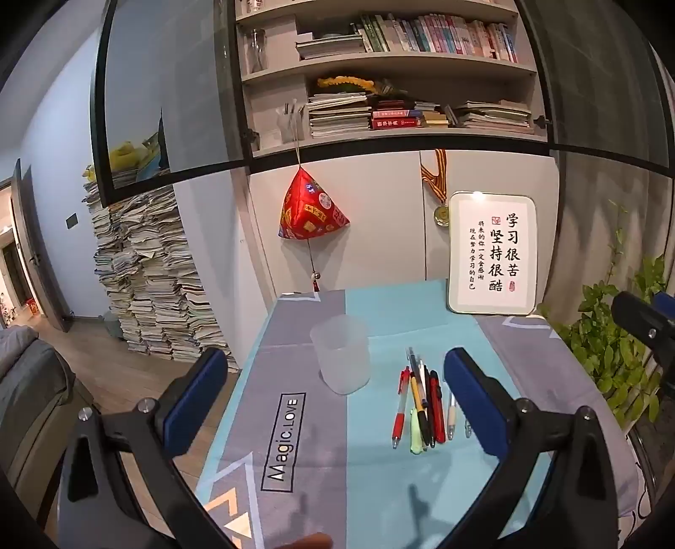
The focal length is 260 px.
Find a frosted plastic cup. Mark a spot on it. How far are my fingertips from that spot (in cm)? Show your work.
Where the fingertips would meet: at (338, 343), depth ≈ 13.1 cm
Frosted plastic cup: at (341, 338), depth ≈ 36.9 cm
Forward = object depth − fingertip depth = 36.9 − 13.1 = 23.8 cm
Right of the fingertips ≈ 0.3 cm
Down from the fingertips ≈ 5.6 cm
Total distance = √(forward² + right² + down²) = √(23.8² + 0.3² + 5.6²) = 24.5 cm
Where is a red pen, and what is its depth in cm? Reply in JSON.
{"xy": [404, 380], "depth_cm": 35.7}
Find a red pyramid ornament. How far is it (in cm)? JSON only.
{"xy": [310, 214], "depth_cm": 63.1}
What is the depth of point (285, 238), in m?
0.777
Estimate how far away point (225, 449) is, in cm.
27.0
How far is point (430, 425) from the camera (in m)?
0.272
